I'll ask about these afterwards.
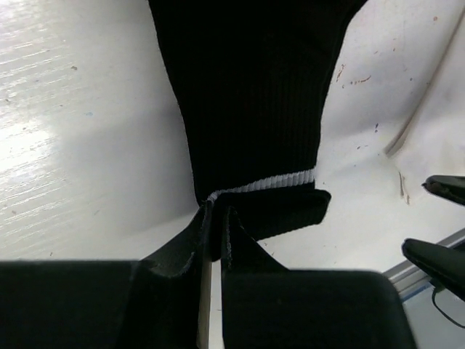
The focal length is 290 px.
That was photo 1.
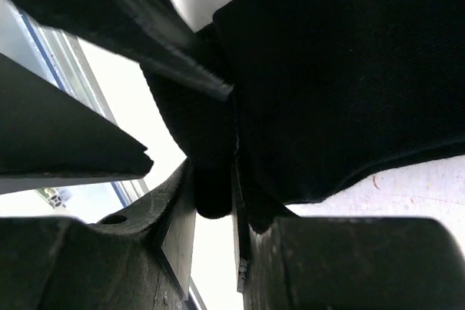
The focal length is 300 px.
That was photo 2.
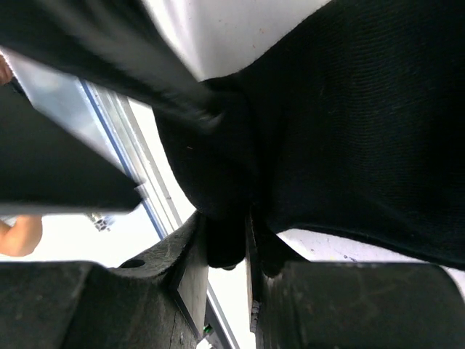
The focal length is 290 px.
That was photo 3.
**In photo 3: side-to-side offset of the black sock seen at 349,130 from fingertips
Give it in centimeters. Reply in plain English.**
Best guess: 4.1 cm to the right.

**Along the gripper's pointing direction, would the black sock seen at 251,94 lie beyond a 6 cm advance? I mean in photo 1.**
no

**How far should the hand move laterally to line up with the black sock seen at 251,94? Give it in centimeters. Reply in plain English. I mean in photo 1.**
Close to 1.4 cm to the right.

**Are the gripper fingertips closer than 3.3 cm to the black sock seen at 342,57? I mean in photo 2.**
no

